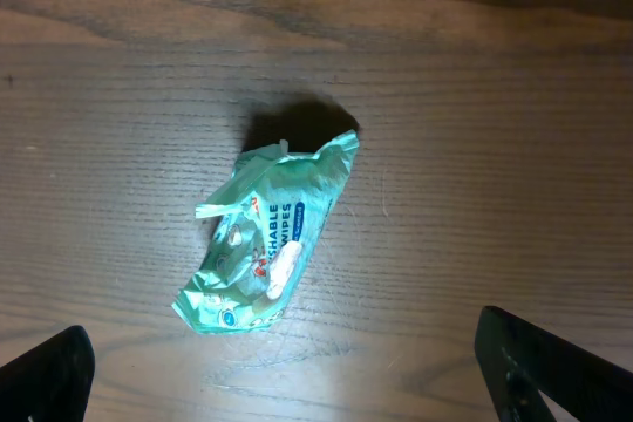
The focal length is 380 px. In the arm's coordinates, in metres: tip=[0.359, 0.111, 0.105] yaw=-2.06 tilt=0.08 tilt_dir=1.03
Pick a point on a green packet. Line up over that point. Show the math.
Green packet: pixel (273, 201)
Going straight down, the gripper lands at: (286, 224)
Error right in the picture ≈ -0.005 m
Error up in the picture ≈ 0.010 m
Picture right, in the arm's axes = (cos(yaw), sin(yaw)) = (cos(-2.06), sin(-2.06)) = (-0.470, -0.883)
Picture up, in the arm's axes = (-sin(yaw), cos(yaw)) = (0.883, -0.470)
Move = error right · picture right + error up · picture up = -0.005 · (-0.470, -0.883) + 0.010 · (0.883, -0.470) = (0.011, 0.000) m
Target = tip + move = (0.359, 0.111) + (0.011, 0.000) = (0.370, 0.111) m
Length of the move = √(0.011² + 0.000²) = 0.011 m
Lined up before moving (within 0.02 m)? 0.011 < 0.02, so yes
